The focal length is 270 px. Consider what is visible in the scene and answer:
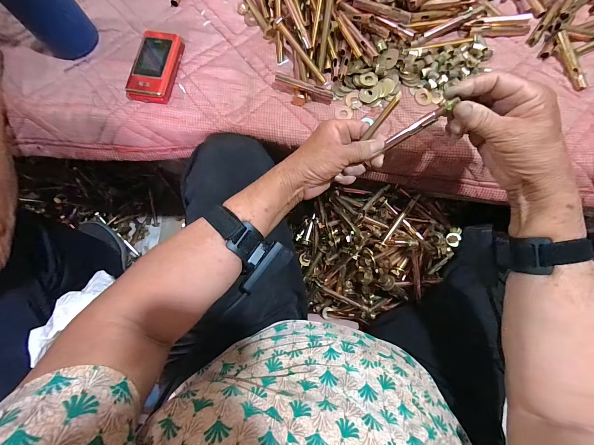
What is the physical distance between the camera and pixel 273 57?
1.312 feet

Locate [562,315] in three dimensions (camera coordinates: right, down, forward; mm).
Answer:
(242, 85, 248)

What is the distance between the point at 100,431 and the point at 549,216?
40.2cm

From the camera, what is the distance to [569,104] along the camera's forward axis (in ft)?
1.21

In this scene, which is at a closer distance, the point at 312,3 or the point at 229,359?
the point at 229,359

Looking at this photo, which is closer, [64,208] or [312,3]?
[312,3]

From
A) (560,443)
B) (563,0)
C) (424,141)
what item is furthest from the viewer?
(563,0)

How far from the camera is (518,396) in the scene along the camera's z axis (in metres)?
0.27

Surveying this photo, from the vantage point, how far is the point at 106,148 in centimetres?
42.3

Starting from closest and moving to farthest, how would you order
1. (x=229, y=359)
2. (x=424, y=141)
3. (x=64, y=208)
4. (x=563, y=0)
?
(x=229, y=359), (x=424, y=141), (x=563, y=0), (x=64, y=208)

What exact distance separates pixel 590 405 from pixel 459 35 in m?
0.47

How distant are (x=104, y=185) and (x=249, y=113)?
667mm

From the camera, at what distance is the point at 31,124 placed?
0.42 meters

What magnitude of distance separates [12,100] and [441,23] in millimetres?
637

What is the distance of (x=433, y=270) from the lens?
1.725ft

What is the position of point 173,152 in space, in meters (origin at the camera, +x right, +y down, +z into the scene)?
(-0.196, -0.111, 0.428)

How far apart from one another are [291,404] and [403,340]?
27.5cm

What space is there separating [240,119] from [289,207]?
146mm

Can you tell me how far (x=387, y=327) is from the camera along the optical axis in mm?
476

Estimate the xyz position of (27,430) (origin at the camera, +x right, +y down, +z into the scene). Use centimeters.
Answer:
(-15.4, 11.9, 15.3)

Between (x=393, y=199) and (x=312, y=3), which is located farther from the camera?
(x=393, y=199)

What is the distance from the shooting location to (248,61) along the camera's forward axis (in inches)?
15.78

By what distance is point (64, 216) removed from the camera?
2.457ft
